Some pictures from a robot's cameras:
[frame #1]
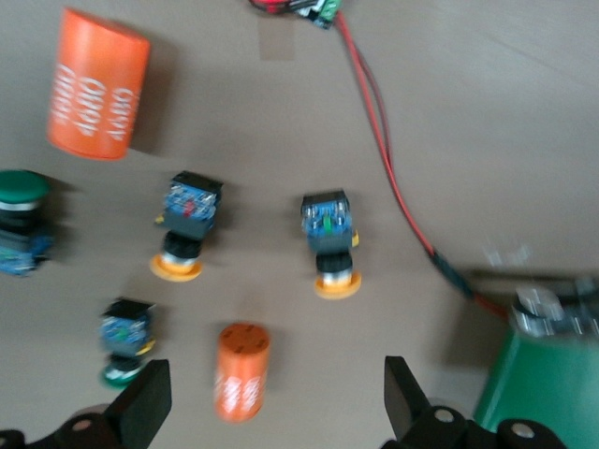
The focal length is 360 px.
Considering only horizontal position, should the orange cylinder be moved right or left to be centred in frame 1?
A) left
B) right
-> B
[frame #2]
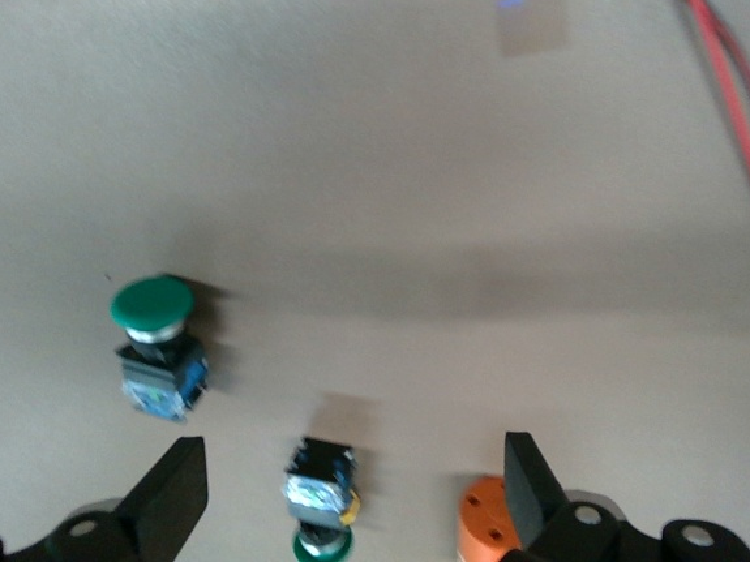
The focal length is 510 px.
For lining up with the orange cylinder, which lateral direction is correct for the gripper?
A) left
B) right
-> B
